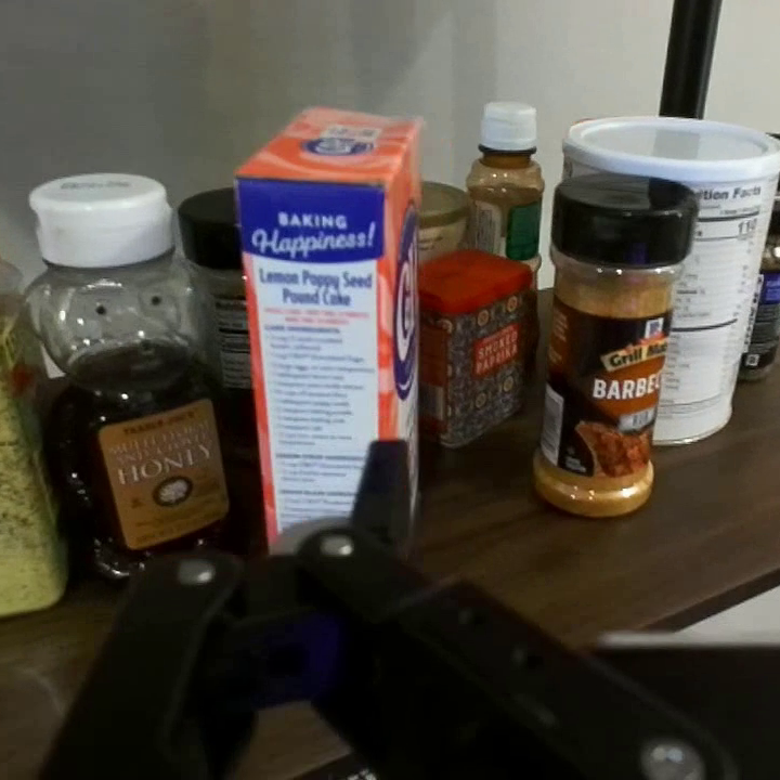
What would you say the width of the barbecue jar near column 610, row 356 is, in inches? 1.8 inches
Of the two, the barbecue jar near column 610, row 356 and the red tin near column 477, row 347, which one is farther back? The red tin
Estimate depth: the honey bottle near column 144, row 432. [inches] 10.3 inches
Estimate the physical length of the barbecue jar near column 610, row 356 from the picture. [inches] 5.7 inches
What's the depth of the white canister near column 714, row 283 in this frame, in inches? 14.0 inches
